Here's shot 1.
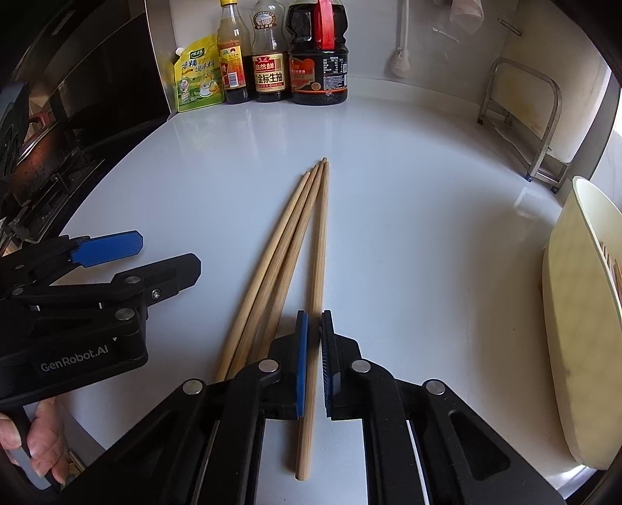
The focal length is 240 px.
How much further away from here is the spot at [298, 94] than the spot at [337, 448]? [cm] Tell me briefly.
Something like 24 centimeters.
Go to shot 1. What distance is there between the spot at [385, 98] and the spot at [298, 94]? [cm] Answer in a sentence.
That's roughly 18 centimeters.
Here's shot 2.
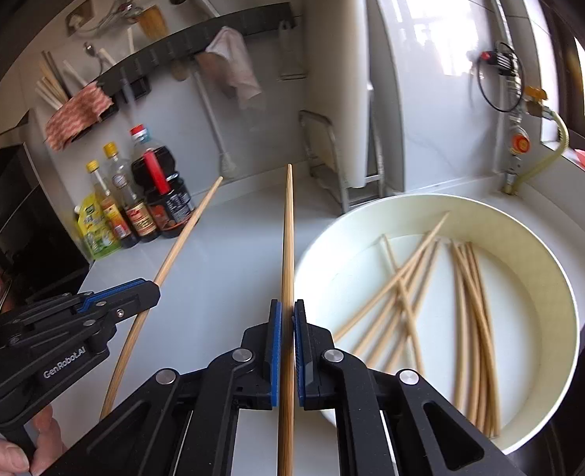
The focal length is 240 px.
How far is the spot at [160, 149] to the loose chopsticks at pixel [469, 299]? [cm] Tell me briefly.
Straight line: 57 centimeters.
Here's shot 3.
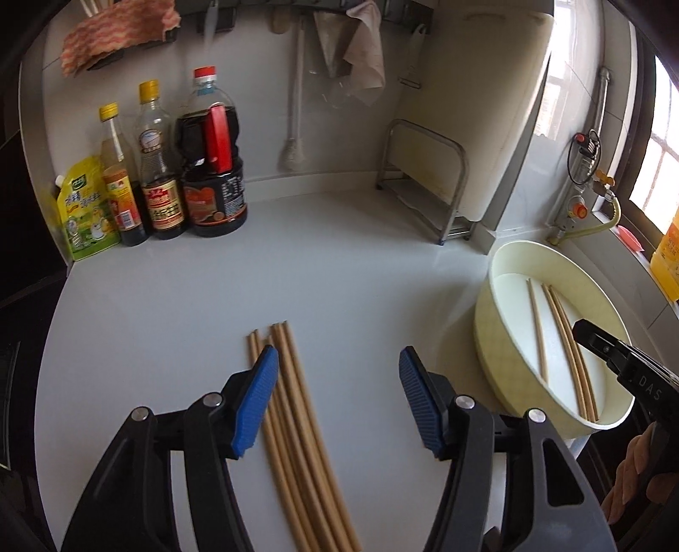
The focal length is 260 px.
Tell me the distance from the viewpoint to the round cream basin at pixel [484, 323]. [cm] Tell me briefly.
Maybe 24 centimeters.
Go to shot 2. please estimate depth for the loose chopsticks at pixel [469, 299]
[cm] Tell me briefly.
Roughly 20 centimeters.
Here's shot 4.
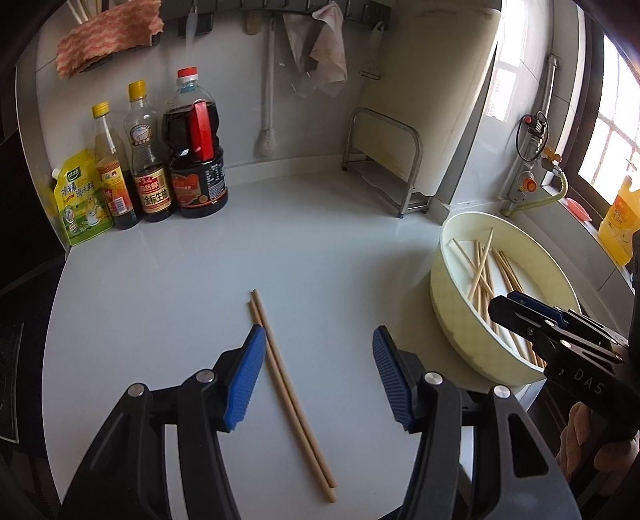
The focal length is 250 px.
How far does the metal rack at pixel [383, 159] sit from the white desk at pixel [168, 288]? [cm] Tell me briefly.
44 centimeters
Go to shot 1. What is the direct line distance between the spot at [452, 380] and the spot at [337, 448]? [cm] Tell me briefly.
Looks like 7 centimeters.
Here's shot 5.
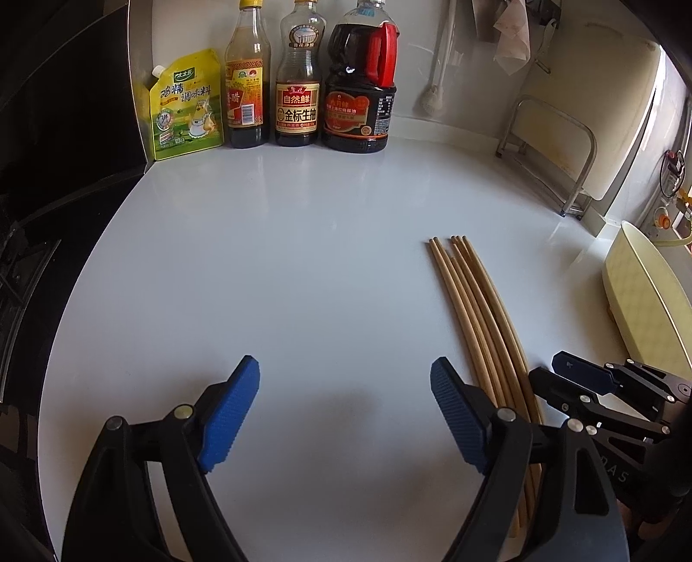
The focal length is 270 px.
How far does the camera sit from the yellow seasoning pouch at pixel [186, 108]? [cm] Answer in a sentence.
The camera is 28 centimeters from the yellow seasoning pouch at pixel [186, 108].
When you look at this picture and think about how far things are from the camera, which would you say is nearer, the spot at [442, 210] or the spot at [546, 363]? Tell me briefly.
The spot at [546, 363], I think.
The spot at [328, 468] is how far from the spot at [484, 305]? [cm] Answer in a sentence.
It comes to 15 centimeters.
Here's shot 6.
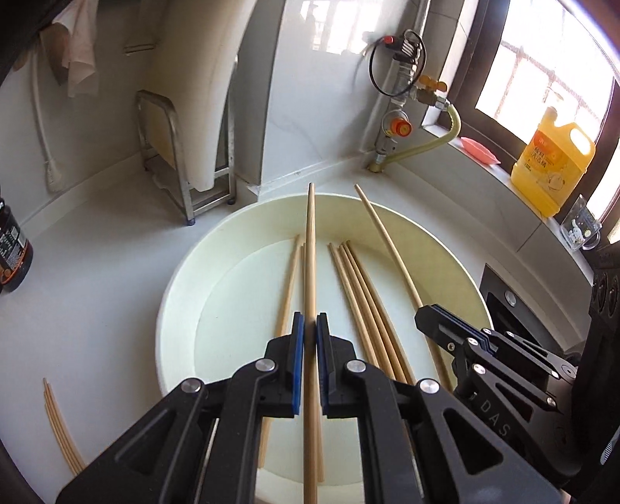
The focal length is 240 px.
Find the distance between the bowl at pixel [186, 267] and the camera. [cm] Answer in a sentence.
Its depth is about 17 centimeters.
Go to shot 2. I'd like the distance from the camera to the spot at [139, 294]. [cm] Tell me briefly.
Approximately 13 centimeters.
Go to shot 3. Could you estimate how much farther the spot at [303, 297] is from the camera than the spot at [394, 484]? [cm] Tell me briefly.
About 14 centimeters.
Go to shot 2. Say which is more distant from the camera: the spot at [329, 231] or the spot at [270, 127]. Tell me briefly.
The spot at [270, 127], I'd say.
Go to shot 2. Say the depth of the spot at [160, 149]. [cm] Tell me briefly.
Somewhere near 42 centimeters.
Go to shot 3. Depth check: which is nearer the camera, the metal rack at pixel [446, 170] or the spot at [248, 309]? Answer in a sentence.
I'd say the spot at [248, 309].
